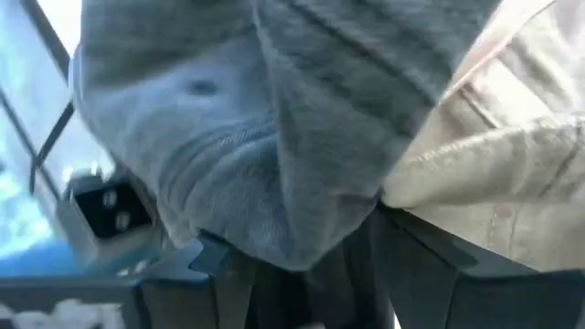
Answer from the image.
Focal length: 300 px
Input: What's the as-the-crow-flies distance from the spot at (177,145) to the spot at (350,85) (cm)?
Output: 5.7 cm
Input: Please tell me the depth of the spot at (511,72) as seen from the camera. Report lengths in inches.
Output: 4.6 in
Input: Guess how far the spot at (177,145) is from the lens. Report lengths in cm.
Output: 9.5 cm
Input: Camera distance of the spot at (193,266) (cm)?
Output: 6.1 cm
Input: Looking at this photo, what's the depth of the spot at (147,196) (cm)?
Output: 21.3 cm
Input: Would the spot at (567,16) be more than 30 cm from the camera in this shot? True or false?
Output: False
